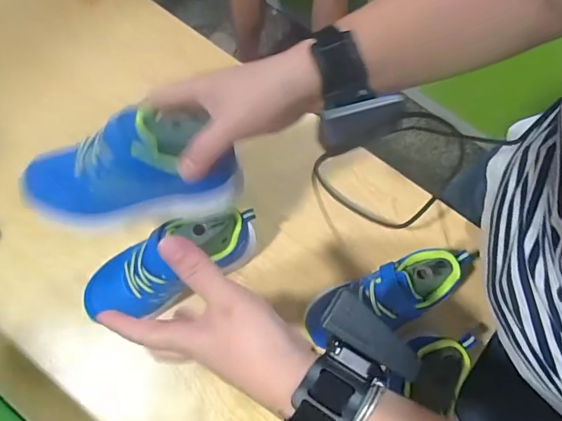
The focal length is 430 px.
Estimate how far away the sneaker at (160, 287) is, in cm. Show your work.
Opposite edges: (86, 313), (255, 215)
True size parallel to the image plane ≈ 20.3 cm
Size in the image = √((255 - 86)² + (313 - 215)²) = 195 px
Distance from the camera = focal length × true size / size in the image = 430 × 20.3 / 195 = 44.8 cm
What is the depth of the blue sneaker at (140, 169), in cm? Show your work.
Opposite edges: (21, 180), (236, 156)
True size parallel to the image plane ≈ 19.0 cm
Size in the image = √((236 - 21)² + (180 - 156)²) = 216 px
Distance from the camera = focal length × true size / size in the image = 430 × 19.0 / 216 = 37.8 cm
